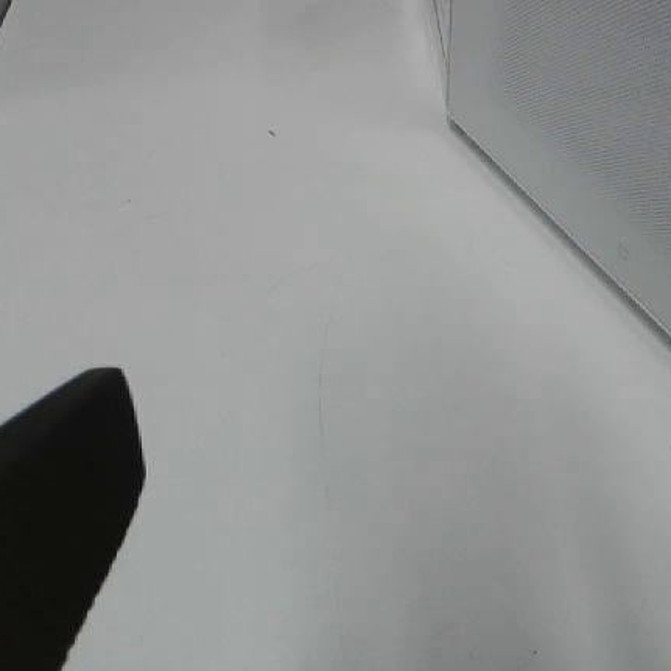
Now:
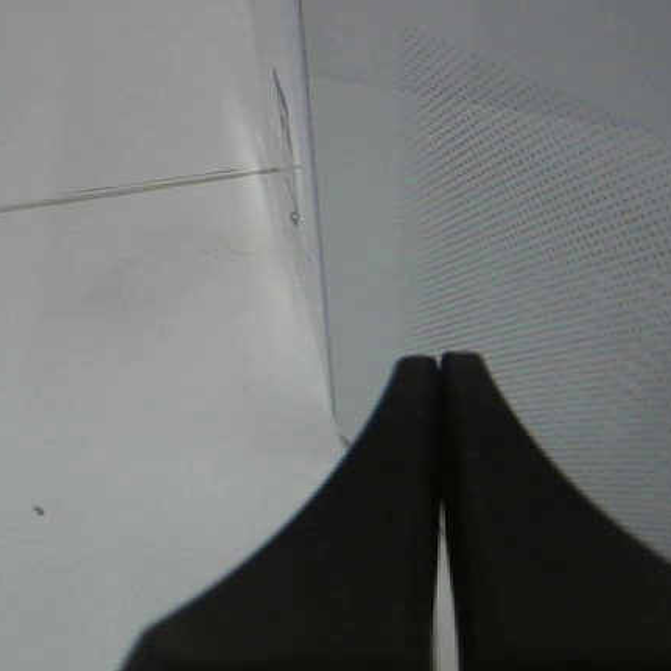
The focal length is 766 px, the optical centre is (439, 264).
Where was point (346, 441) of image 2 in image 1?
[453, 123]
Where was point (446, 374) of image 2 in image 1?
on the gripper
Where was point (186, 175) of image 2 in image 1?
out of view
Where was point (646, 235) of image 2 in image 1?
out of view
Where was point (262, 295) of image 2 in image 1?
[407, 38]
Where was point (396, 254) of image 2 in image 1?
out of view
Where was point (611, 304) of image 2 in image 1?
[593, 3]
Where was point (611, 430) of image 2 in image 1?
[589, 81]
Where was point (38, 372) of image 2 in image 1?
[265, 64]
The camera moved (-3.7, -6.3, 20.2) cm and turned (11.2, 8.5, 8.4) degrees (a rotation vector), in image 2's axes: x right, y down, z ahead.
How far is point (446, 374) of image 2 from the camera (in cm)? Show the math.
Match in image 1: it moves with the camera, so can't triangulate
Estimated depth: about 11.0 cm
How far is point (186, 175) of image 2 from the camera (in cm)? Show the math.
Match in image 1: out of view, so can't triangulate
Estimated depth: about 51.7 cm
